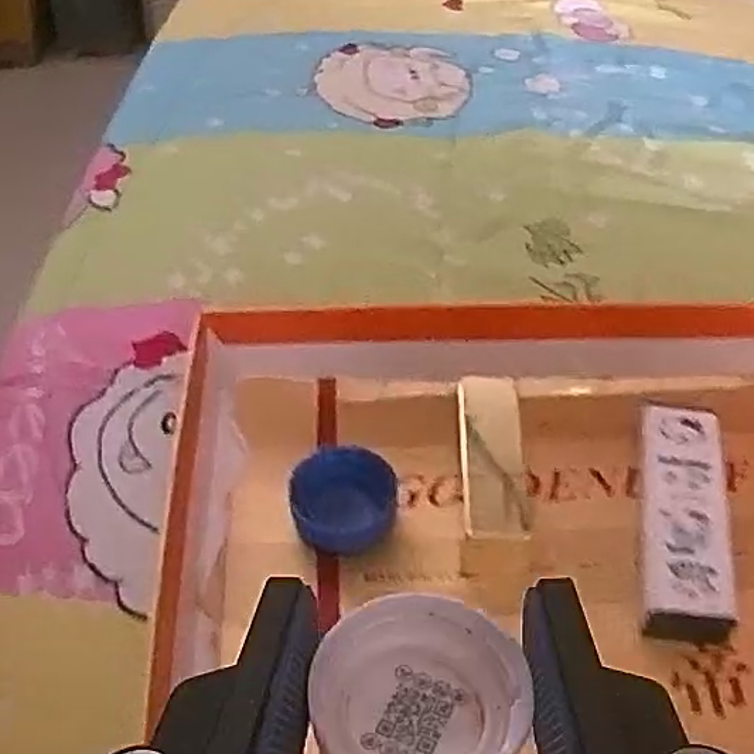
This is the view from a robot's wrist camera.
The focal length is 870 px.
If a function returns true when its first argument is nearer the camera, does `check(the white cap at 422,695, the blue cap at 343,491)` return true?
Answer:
yes
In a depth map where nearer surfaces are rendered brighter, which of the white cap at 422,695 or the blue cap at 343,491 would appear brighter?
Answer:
the white cap
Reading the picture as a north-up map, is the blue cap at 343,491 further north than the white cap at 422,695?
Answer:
yes
